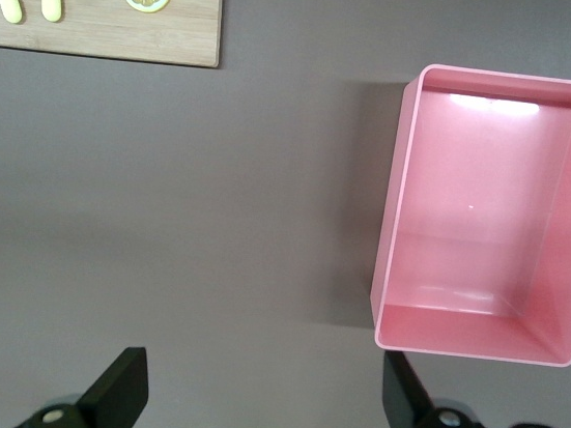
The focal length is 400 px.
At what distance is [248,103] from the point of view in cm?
50.5

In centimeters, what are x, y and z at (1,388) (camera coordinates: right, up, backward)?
(-43.9, -26.9, -62.8)

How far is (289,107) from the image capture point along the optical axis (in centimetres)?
50.4

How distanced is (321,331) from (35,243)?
421 millimetres

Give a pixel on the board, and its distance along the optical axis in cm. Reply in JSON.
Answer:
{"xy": [90, 8], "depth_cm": 47.7}

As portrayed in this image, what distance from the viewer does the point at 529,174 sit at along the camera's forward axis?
0.508 meters

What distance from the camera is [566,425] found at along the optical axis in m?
0.595

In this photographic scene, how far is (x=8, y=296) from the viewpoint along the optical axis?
0.588 m

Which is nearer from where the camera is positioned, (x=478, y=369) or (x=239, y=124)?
(x=239, y=124)

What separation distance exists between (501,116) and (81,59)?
20.85 inches

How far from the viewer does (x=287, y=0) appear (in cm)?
47.3

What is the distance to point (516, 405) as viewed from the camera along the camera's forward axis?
23.26 inches

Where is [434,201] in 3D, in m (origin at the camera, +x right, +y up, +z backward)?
(0.197, 0.017, -0.524)

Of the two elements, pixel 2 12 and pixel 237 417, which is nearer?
pixel 2 12

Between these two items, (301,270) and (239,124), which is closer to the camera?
(239,124)

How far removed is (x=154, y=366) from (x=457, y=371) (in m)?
0.450

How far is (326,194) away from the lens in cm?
52.9

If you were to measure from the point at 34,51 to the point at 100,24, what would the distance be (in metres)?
0.096
